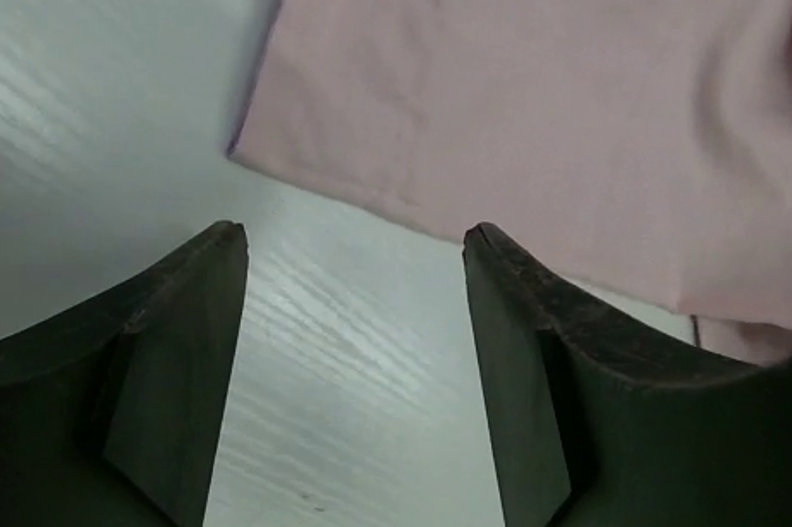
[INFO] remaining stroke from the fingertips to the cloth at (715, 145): 10.2 cm
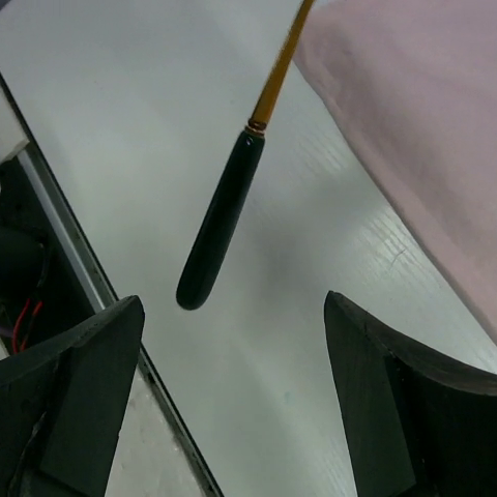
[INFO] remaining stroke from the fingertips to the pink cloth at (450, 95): 15.6 cm
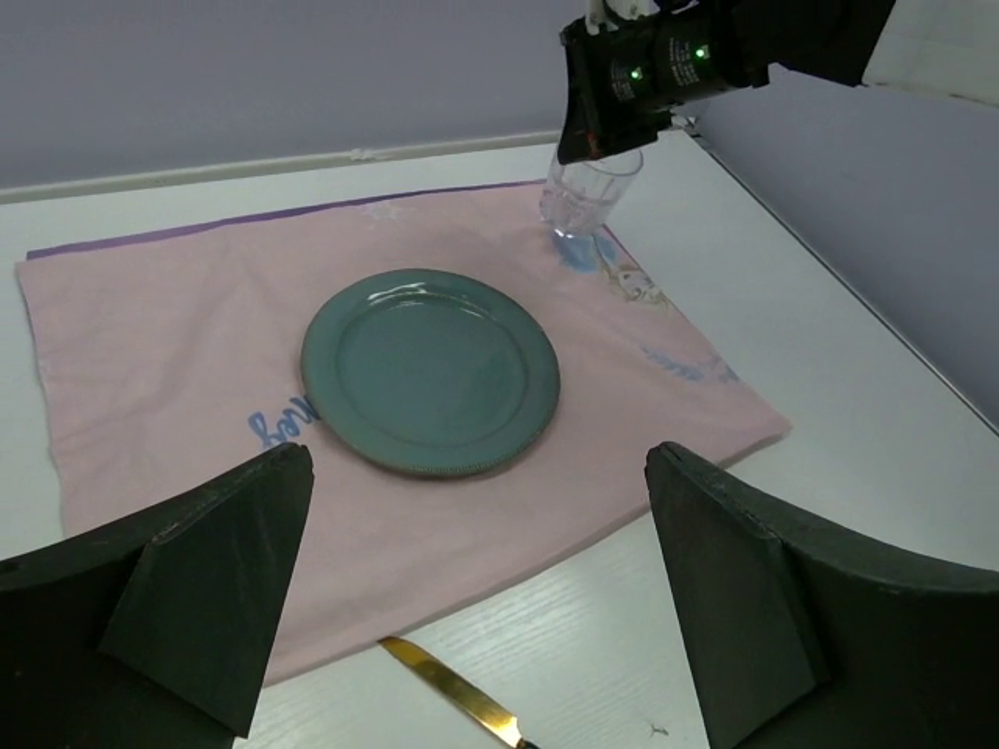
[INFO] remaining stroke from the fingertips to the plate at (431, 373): 25.7 cm
